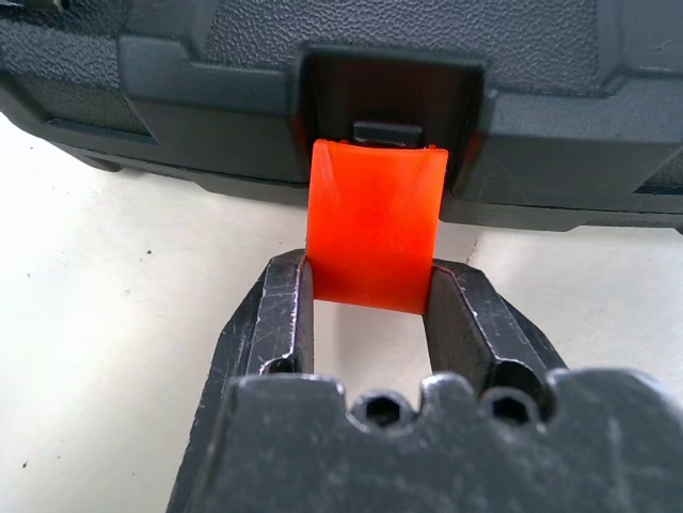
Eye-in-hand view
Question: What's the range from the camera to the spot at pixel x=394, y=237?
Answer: 86 mm

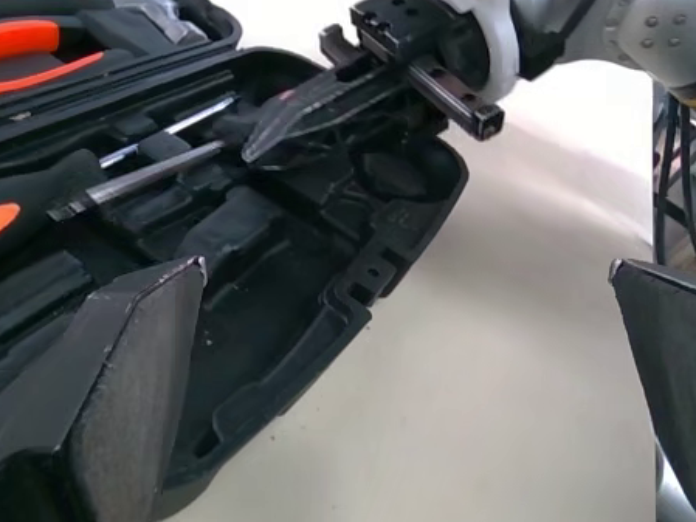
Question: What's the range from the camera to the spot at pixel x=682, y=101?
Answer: 297 mm

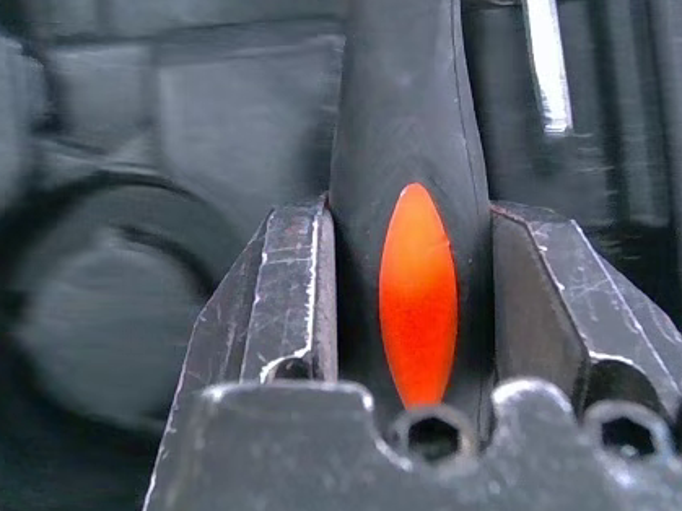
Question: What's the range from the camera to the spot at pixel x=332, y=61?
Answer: 111 mm

